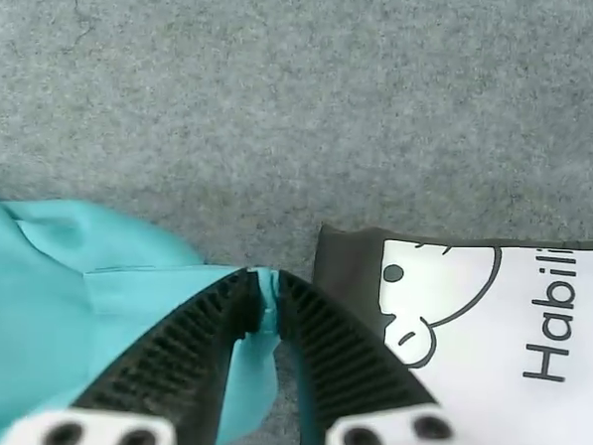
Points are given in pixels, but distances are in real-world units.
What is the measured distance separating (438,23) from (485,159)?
0.305 ft

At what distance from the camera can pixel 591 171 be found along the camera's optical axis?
0.279 metres

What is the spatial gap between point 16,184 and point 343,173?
0.651 ft

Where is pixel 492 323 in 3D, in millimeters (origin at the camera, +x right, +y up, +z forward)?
(94, -49, 220)

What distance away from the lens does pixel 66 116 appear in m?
0.278

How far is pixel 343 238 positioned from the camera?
0.835 ft

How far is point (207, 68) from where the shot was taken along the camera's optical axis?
0.284 meters

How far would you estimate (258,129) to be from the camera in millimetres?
279

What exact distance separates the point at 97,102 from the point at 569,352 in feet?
0.964

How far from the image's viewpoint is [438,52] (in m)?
0.287

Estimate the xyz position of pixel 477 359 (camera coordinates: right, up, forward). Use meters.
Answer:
(0.086, -0.065, 0.218)

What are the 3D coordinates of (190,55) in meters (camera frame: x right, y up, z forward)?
(-0.067, 0.106, 0.285)

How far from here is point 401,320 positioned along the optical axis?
0.742 ft

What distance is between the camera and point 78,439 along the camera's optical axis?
0.236ft

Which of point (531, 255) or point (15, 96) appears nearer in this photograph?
point (531, 255)

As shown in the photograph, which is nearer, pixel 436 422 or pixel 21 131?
pixel 436 422

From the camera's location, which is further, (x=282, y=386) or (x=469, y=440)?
(x=282, y=386)

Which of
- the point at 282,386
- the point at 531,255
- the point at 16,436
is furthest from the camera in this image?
the point at 282,386

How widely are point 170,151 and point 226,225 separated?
2.30 inches

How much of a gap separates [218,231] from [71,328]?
0.092 meters

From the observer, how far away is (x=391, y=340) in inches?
8.80

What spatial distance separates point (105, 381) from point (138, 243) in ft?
0.520

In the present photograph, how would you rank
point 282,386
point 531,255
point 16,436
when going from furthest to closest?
point 282,386
point 531,255
point 16,436
